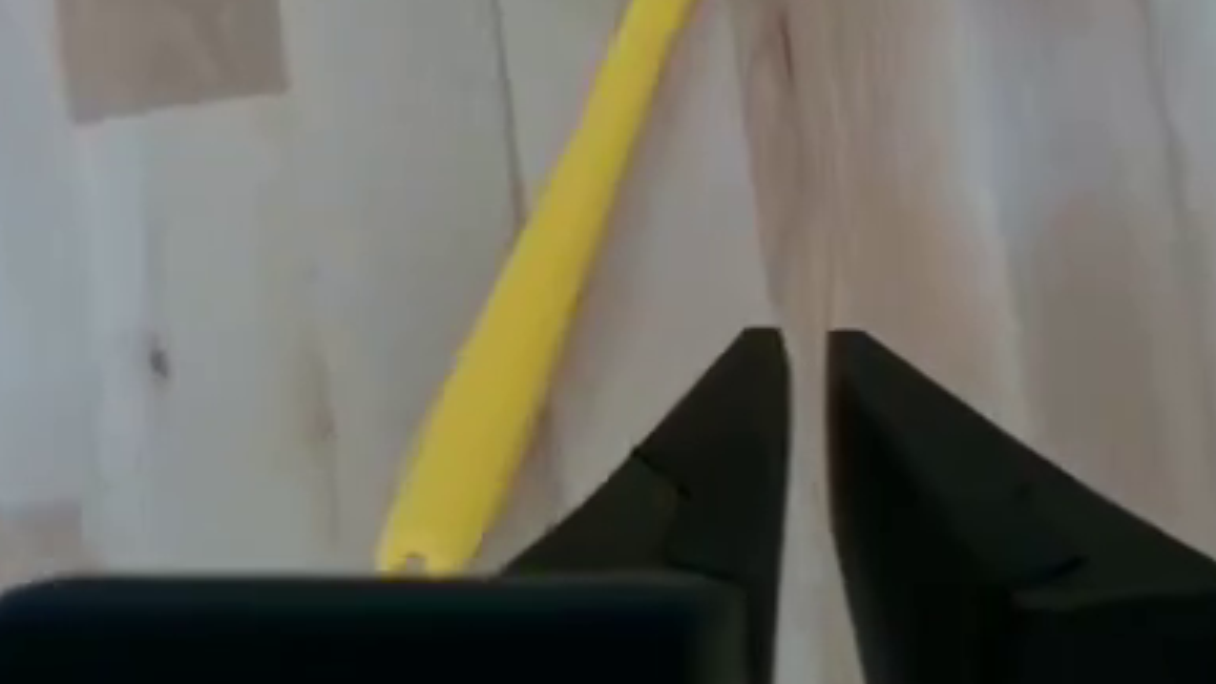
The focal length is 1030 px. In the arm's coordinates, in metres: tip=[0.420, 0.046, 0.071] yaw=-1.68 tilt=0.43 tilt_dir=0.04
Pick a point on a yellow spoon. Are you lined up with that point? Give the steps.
Yellow spoon: at (644, 67)
Spot straight below the gripper: (796, 325)
Gap right in the image ≈ -0.028 m
Gap up in the image ≈ 0.047 m
Image right, in the arm's axes = (cos(yaw), sin(yaw)) = (cos(-1.68), sin(-1.68)) = (-0.109, -0.994)
Image up, in the arm's axes = (-sin(yaw), cos(yaw)) = (0.994, -0.109)
Move = gap right * image right + gap up * image up = -0.028 * (-0.109, -0.994) + 0.047 * (0.994, -0.109) = (0.050, 0.023) m
Target = tip + move = (0.420, 0.046) + (0.050, 0.023) = (0.470, 0.069) m
Length of the move = sqrt(0.050^2 + 0.023^2) = 0.055 m
Lined up (within 0.02 m)? 0.055 >= 0.02, so no
